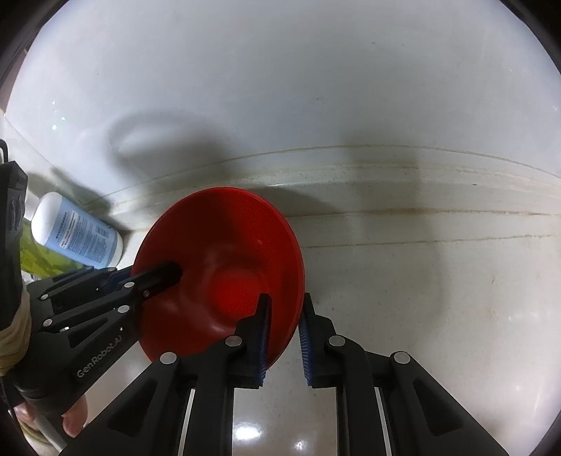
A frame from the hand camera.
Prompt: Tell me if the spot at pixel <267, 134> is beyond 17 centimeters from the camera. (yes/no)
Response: No.

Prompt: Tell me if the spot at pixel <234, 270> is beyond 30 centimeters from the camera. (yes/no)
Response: No.

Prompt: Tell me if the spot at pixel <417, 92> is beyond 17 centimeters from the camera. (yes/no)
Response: No.

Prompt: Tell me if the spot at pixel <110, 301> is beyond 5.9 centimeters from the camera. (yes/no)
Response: Yes.

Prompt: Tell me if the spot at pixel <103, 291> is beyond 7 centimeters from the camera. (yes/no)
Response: Yes.

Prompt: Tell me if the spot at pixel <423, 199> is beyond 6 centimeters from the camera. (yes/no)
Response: Yes.

